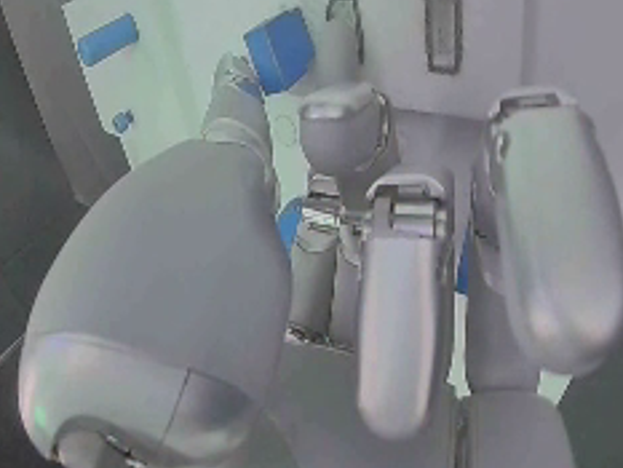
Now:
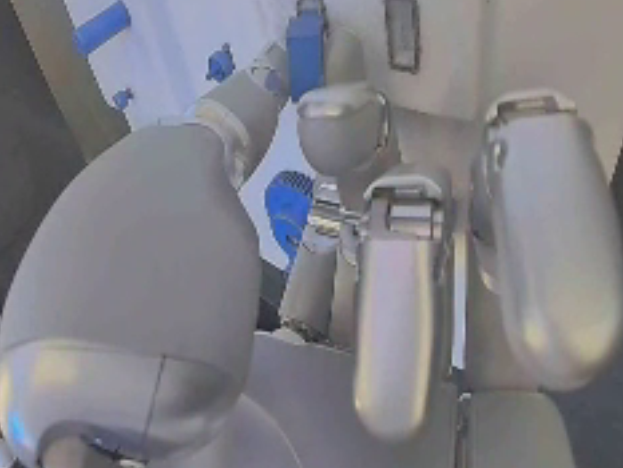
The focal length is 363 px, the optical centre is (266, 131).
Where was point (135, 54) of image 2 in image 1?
[140, 71]
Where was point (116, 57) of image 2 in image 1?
[118, 75]
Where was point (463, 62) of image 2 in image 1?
[505, 61]
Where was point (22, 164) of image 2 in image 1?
[9, 197]
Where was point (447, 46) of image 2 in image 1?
[488, 44]
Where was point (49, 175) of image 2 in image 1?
[36, 210]
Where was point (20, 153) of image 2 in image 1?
[7, 185]
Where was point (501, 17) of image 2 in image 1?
[540, 14]
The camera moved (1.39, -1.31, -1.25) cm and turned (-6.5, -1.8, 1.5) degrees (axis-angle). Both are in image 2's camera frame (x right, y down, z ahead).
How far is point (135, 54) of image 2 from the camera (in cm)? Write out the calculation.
Match in image 1: (140, 71)
Lens distortion: too large to triangulate
Depth ≈ 25.8 cm
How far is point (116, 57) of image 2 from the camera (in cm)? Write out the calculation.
Match in image 1: (118, 75)
Lens distortion: too large to triangulate
Depth ≈ 28.4 cm
